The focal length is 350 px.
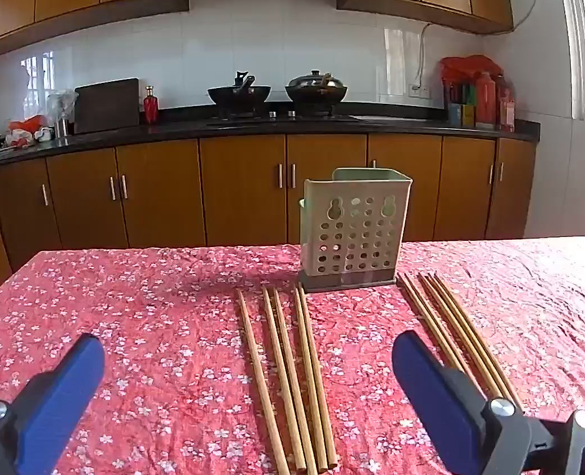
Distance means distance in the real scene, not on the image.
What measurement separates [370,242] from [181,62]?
1839mm

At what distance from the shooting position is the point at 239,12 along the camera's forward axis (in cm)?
171.7

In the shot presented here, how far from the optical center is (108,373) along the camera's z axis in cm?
27.9

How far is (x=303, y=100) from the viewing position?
166.4 centimetres

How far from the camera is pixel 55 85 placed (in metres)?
1.66

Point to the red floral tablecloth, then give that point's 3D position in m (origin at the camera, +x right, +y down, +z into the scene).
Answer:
(138, 323), at (-0.173, 0.099, 0.358)

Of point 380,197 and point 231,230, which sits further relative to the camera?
point 231,230

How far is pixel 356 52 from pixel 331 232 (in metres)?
1.91

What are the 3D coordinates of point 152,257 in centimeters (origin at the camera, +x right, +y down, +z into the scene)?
(-22.3, 3.2, 52.1)

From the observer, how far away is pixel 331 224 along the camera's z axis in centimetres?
40.8

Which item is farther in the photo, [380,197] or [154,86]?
[154,86]

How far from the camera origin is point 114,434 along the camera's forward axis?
215 millimetres

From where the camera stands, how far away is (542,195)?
66.85 inches

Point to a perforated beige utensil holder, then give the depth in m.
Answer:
[356, 233], 0.420 m

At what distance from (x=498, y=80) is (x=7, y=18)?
9.581 feet

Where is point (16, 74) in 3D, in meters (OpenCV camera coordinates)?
(-1.783, -1.105, 1.557)

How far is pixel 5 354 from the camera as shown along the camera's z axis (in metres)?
0.27

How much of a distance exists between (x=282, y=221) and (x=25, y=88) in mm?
1899
